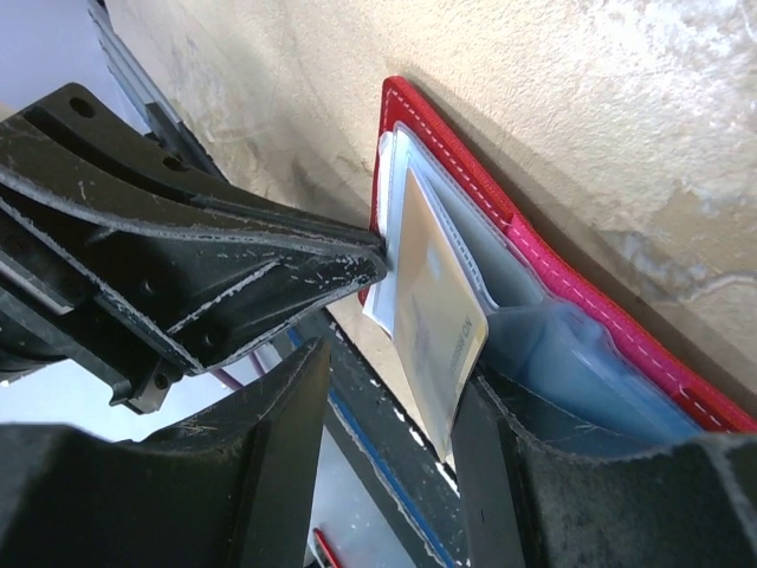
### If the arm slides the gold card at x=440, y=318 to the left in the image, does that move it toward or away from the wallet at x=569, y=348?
away from

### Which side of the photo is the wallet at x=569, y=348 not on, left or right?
left

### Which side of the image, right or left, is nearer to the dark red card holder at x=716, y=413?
right

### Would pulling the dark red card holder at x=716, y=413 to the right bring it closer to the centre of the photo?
no

